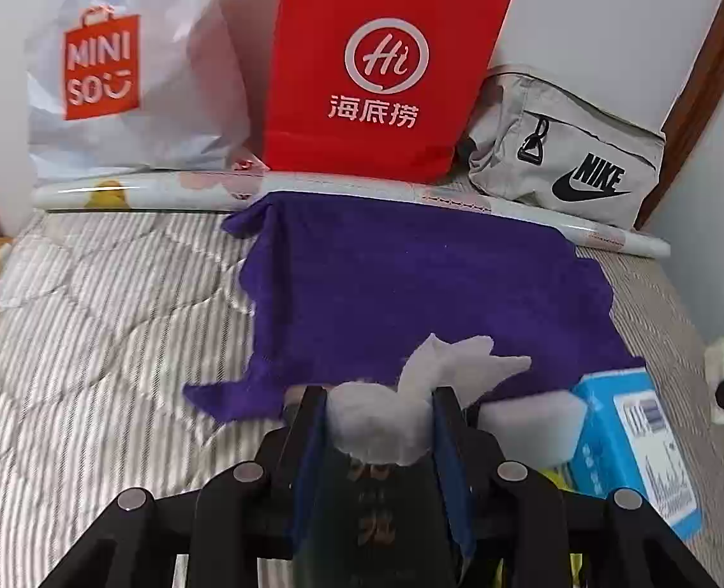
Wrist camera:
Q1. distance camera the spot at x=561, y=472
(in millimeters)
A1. 259 millimeters, roughly.

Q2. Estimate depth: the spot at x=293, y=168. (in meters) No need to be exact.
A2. Depth: 0.43 meters.

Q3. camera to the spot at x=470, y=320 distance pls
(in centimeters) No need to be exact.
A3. Roughly 34 centimeters.

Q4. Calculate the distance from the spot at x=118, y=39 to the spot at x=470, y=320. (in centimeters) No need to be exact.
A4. My estimate is 40 centimeters.

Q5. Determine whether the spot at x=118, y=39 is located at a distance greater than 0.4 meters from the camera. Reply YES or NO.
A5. NO

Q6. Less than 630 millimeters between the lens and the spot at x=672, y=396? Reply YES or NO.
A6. YES

